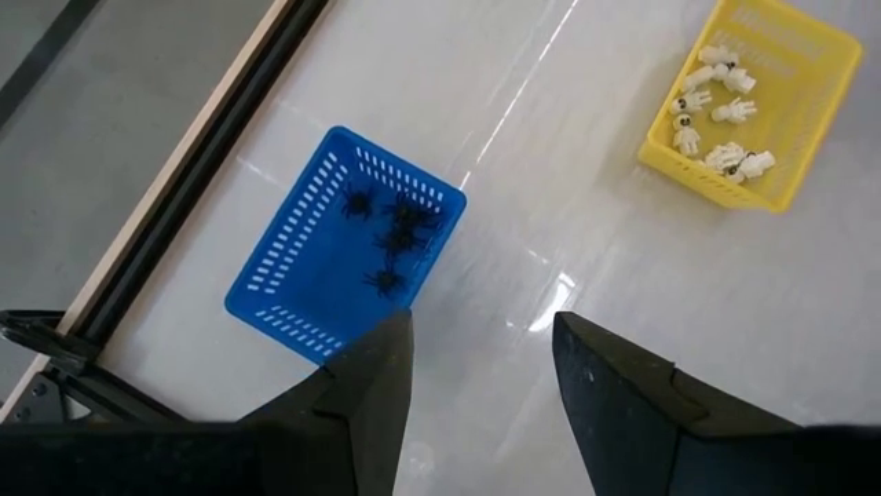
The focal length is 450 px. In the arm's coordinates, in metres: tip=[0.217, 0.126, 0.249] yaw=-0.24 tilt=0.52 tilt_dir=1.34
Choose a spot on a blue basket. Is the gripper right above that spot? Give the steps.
Blue basket: at (300, 295)
Where the gripper would land: (461, 329)
Gap right in the image ≈ -0.129 m
Gap up in the image ≈ 0.028 m
Image right, in the arm's axes = (cos(yaw), sin(yaw)) = (cos(-0.24), sin(-0.24)) = (0.971, -0.238)
Image up, in the arm's axes = (-sin(yaw), cos(yaw)) = (0.238, 0.971)
Move = gap right × image right + gap up × image up = -0.129 × (0.971, -0.238) + 0.028 × (0.238, 0.971) = (-0.119, 0.058) m
New position = tip + move = (0.217, 0.126) + (-0.119, 0.058) = (0.098, 0.184) m
Length of the move = √((-0.119)² + 0.058²) = 0.132 m
Lined up (within 0.02 m)? 0.132 ≥ 0.02, so no
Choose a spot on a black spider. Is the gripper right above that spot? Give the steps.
Black spider: at (410, 218)
Where the gripper would land: (461, 329)
Gap right in the image ≈ -0.040 m
Gap up in the image ≈ 0.089 m
Image right, in the arm's axes = (cos(yaw), sin(yaw)) = (cos(-0.24), sin(-0.24)) = (0.971, -0.238)
Image up, in the arm's axes = (-sin(yaw), cos(yaw)) = (0.238, 0.971)
Move = gap right × image right + gap up × image up = -0.040 × (0.971, -0.238) + 0.089 × (0.238, 0.971) = (-0.018, 0.096) m
New position = tip + move = (0.217, 0.126) + (-0.018, 0.096) = (0.199, 0.222) m
Length of the move = √((-0.018)² + 0.096²) = 0.098 m
Lined up (within 0.02 m)? 0.098 ≥ 0.02, so no
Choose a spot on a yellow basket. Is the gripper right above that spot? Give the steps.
Yellow basket: at (800, 55)
Where the gripper would land: (461, 329)
Gap right in the image ≈ 0.278 m
Gap up in the image ≈ 0.218 m
Image right, in the arm's axes = (cos(yaw), sin(yaw)) = (cos(-0.24), sin(-0.24)) = (0.971, -0.238)
Image up, in the arm's axes = (-sin(yaw), cos(yaw)) = (0.238, 0.971)
Move = gap right × image right + gap up × image up = 0.278 × (0.971, -0.238) + 0.218 × (0.238, 0.971) = (0.322, 0.146) m
New position = tip + move = (0.217, 0.126) + (0.322, 0.146) = (0.539, 0.272) m
Length of the move = √(0.322² + 0.146²) = 0.354 m
Lined up (within 0.02 m)? 0.354 ≥ 0.02, so no
